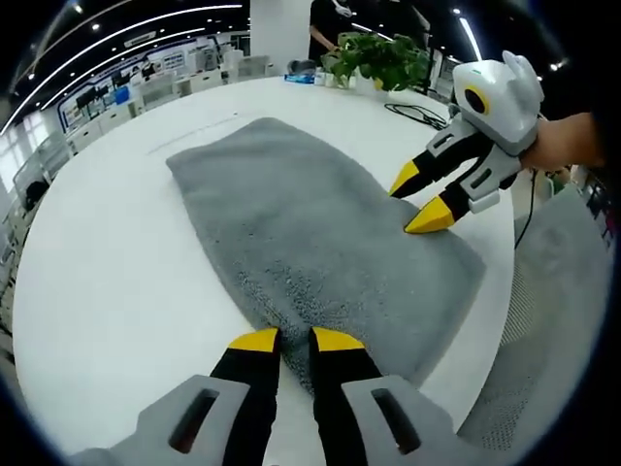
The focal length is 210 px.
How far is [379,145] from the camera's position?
32.1cm

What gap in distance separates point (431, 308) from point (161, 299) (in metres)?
0.21

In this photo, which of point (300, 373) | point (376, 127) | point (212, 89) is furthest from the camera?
point (212, 89)

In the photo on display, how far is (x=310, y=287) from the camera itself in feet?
0.44

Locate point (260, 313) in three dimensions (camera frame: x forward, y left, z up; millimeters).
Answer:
(124, 28, -48)

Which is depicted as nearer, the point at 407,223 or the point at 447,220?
the point at 447,220

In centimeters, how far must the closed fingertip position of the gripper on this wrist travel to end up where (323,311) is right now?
1.6

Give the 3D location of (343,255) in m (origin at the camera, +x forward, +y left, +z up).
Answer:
(0.153, -0.030, -0.014)

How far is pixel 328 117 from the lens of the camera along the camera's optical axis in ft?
1.29

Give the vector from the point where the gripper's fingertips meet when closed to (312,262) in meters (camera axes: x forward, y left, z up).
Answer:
(0.022, -0.009, 0.032)

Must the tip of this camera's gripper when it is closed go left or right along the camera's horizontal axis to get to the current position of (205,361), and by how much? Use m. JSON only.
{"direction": "left", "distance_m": 0.064}

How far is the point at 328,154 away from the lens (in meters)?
0.23

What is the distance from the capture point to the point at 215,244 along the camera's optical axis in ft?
0.51

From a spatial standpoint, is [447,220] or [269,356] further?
[447,220]

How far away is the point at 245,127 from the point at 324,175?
158mm

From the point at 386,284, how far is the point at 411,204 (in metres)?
0.11

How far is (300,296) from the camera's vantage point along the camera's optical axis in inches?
5.13

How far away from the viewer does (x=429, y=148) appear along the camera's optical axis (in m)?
0.17

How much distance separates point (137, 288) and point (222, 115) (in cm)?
44.1

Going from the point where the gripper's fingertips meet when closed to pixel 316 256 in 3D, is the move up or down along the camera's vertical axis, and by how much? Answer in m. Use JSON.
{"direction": "up", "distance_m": 0.036}

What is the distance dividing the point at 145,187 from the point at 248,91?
589 mm

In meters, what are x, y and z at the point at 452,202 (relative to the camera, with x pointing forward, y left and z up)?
(0.145, -0.131, 0.031)

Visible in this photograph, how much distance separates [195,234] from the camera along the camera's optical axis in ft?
0.58

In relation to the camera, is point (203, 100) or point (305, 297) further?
point (203, 100)

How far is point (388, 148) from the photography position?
31.8 centimetres

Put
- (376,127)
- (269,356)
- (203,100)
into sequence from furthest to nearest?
(203,100), (376,127), (269,356)

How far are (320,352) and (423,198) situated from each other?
234 mm
